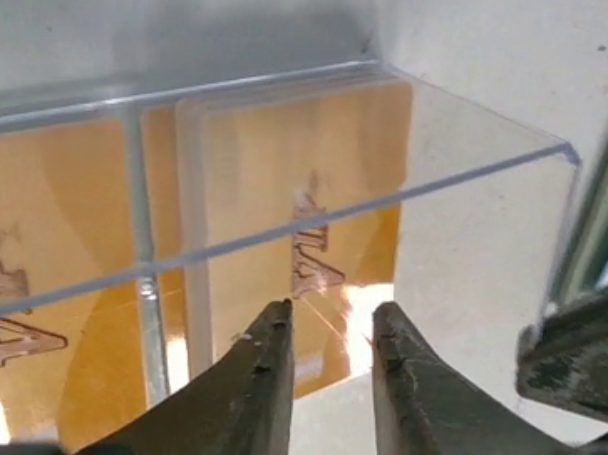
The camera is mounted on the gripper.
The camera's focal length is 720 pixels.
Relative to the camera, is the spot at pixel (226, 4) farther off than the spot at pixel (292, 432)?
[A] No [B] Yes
[A]
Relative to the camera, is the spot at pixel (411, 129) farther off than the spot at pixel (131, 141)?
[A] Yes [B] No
[A]
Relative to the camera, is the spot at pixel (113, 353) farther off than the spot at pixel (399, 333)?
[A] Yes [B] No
[A]
